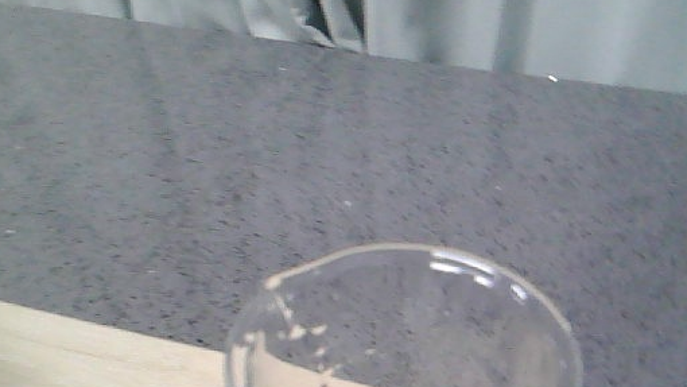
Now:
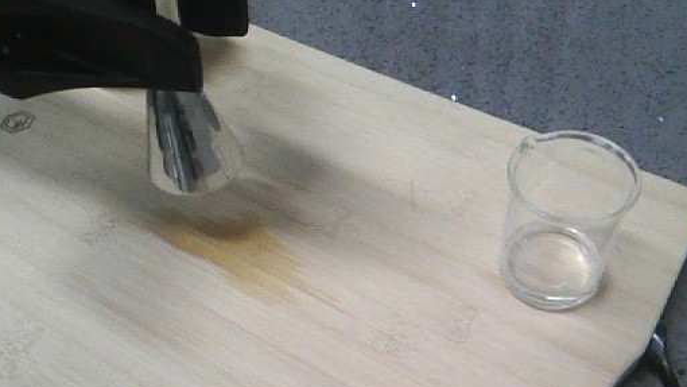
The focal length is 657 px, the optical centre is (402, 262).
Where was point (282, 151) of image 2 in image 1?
out of view
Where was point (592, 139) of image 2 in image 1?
out of view
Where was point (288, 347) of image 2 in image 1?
out of view
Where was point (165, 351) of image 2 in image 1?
out of view
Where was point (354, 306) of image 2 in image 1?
out of view
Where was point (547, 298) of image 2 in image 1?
out of view
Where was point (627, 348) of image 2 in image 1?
out of view
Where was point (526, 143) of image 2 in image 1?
out of view
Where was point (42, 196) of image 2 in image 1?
out of view
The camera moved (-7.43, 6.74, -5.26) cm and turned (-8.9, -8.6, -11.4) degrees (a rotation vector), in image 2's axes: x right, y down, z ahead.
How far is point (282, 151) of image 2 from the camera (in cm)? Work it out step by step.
Match in image 1: out of view, so can't triangulate
Estimated depth ≈ 34.4 cm
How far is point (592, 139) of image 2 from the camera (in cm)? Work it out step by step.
Match in image 1: out of view, so can't triangulate
Estimated depth ≈ 25.7 cm
